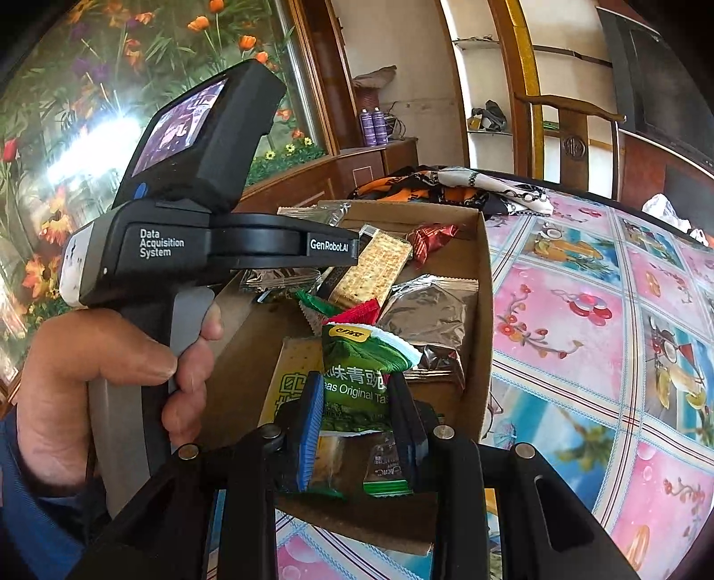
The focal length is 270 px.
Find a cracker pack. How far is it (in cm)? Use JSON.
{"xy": [375, 268], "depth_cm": 19.9}
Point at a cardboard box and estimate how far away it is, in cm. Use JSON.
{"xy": [484, 312], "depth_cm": 16.0}
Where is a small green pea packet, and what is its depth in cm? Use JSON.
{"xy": [357, 379], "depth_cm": 11.1}
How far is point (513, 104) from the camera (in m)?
0.859
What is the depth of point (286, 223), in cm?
9.4
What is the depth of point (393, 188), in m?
0.423
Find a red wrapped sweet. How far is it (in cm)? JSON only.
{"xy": [431, 239], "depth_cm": 23.5}
